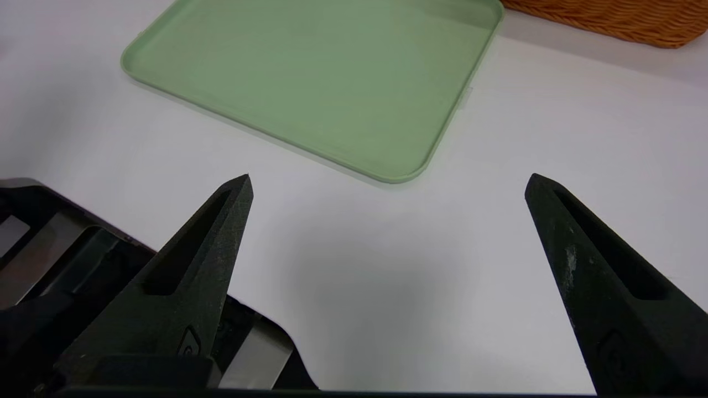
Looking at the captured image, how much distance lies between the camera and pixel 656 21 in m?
0.339

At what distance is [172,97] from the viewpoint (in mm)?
393

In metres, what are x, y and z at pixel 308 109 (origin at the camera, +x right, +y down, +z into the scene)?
(-0.049, -0.094, 0.366)

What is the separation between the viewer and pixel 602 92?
13.63 inches

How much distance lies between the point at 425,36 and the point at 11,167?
462mm

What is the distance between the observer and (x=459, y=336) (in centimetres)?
26.2

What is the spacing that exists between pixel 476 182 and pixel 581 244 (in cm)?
23.6

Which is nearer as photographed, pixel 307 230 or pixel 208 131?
pixel 307 230

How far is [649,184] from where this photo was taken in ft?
0.985

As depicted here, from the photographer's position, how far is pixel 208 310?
0.084 meters

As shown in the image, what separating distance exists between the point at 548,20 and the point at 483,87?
12.5cm

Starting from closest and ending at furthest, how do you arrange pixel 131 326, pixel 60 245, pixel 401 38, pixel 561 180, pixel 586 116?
pixel 131 326, pixel 561 180, pixel 586 116, pixel 401 38, pixel 60 245

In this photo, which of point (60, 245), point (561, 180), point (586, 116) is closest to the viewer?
point (561, 180)

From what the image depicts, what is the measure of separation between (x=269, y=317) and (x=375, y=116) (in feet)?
0.685

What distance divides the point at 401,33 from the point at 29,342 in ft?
1.462

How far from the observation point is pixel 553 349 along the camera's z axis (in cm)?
25.3

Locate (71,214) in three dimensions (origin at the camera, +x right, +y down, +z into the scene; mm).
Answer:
(-377, 18, 468)

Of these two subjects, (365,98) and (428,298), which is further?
(365,98)

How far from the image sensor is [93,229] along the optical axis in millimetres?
457

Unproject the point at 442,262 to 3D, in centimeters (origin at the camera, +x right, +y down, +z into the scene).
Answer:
(6.9, 4.9, 28.7)

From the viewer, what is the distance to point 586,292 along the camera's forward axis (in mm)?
84

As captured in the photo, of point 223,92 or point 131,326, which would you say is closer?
point 131,326

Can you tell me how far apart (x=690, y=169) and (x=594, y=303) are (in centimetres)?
32.4
